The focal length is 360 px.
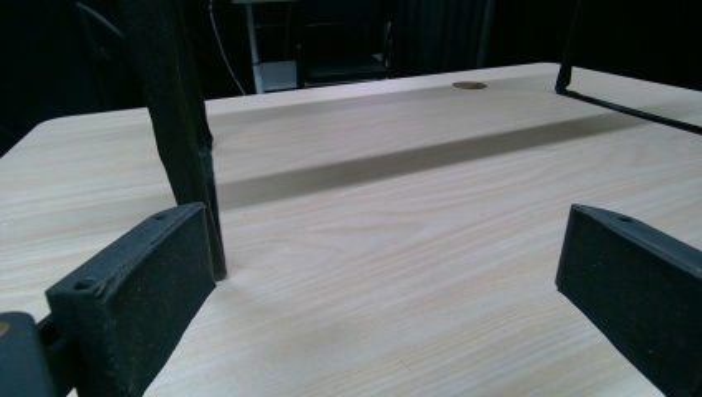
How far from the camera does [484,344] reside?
151 mm

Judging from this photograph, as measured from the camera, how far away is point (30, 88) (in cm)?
124.4

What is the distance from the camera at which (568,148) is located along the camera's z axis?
326 mm

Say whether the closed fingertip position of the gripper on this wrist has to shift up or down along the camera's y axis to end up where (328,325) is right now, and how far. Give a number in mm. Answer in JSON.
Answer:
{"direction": "down", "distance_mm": 50}

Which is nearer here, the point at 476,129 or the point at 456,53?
the point at 476,129

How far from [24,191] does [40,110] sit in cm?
136.2

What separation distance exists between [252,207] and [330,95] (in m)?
0.294

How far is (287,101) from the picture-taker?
0.475m

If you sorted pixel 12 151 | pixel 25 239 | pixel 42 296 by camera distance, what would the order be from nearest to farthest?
pixel 42 296 < pixel 25 239 < pixel 12 151

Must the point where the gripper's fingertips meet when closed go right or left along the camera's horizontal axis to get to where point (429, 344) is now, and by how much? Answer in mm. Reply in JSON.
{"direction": "right", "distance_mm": 24}

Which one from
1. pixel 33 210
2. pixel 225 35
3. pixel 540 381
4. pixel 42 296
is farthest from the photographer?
pixel 225 35

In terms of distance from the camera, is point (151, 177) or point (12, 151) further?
point (12, 151)

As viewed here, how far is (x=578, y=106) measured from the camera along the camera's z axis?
0.431m

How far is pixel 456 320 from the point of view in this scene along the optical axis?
0.163m

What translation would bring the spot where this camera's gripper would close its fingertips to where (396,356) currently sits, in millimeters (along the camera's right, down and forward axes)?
(9, 58, 34)

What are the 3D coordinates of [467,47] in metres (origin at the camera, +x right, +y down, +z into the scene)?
(0.776, -1.008, 2.376)

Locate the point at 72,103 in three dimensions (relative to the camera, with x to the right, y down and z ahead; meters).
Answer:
(-1.028, -0.352, 1.313)

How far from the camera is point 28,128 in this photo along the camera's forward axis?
4.237 ft

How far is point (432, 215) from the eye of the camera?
23.5 cm

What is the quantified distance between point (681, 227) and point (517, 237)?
103 mm

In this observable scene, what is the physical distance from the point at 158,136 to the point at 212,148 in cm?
21.2

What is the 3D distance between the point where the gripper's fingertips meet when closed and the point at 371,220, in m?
0.119

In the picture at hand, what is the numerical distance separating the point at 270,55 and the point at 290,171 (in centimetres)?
184.5

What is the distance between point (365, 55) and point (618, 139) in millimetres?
1768

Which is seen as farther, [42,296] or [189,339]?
[42,296]

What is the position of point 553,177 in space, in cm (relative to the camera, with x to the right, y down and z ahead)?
(15.7, -1.6, 27.7)

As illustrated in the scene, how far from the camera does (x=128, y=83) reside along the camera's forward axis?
5.200ft
